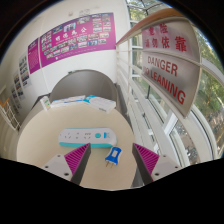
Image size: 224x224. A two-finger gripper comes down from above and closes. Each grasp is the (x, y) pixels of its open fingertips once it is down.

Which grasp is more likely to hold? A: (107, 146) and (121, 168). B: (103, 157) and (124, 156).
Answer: B

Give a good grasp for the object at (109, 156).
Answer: [[106, 153], [123, 159]]

